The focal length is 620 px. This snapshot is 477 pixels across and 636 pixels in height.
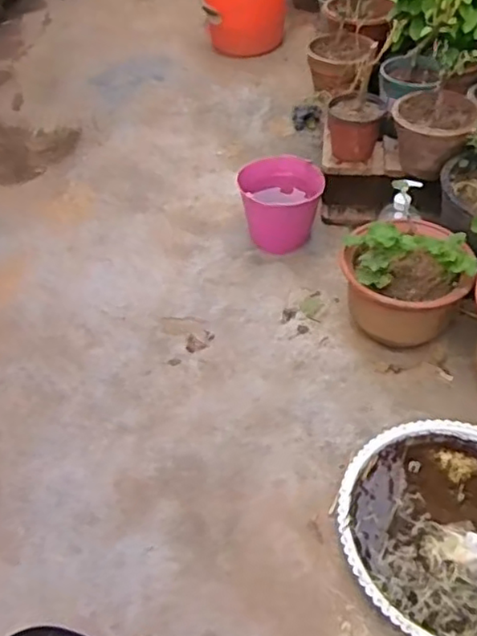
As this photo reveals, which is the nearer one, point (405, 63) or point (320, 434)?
point (320, 434)

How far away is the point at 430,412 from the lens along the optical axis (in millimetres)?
1088

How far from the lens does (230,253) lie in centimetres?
135.8

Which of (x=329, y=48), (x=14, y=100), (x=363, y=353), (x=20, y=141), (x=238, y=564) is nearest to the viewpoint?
(x=238, y=564)

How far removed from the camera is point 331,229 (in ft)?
4.667

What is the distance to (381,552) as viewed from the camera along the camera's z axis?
0.907 meters

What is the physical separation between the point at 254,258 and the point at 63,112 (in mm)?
962

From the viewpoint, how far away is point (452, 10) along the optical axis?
120.1 centimetres

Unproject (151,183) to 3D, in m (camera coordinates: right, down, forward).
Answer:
(-0.225, -0.348, 1.565)

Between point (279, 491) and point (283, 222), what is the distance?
0.563m

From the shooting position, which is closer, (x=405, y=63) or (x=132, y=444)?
(x=132, y=444)

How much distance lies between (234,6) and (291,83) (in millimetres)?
311

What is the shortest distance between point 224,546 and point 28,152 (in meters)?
1.229

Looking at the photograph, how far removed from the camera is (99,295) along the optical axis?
130.4 centimetres

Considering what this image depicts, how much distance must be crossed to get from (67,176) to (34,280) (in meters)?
0.395

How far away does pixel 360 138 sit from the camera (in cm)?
129.1

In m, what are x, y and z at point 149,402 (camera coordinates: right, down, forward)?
(-0.159, 0.147, 1.122)

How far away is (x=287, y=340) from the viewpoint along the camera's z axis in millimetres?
1196

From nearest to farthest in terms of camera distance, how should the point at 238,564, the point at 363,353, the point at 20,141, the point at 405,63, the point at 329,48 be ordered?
the point at 238,564 < the point at 363,353 < the point at 405,63 < the point at 329,48 < the point at 20,141

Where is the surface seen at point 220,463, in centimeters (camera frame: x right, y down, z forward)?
(-3.1, 23.1, 103.8)

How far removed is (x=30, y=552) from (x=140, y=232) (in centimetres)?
72.7

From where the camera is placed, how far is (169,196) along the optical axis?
1.498 meters
